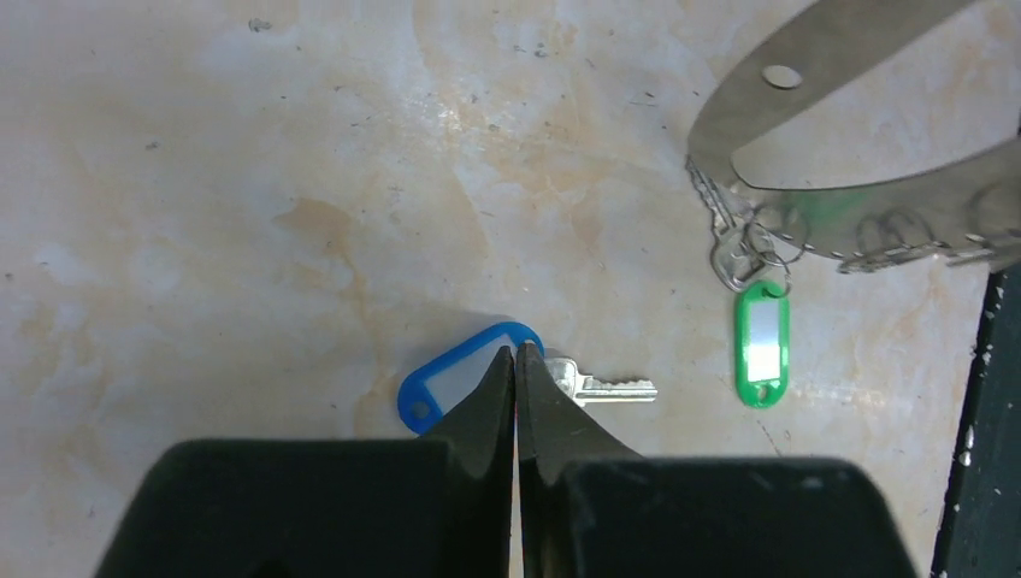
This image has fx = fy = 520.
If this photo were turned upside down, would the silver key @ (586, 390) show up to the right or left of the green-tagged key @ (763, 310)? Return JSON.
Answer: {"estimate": "right"}
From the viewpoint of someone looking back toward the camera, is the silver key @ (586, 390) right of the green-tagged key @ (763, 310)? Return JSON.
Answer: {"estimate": "yes"}
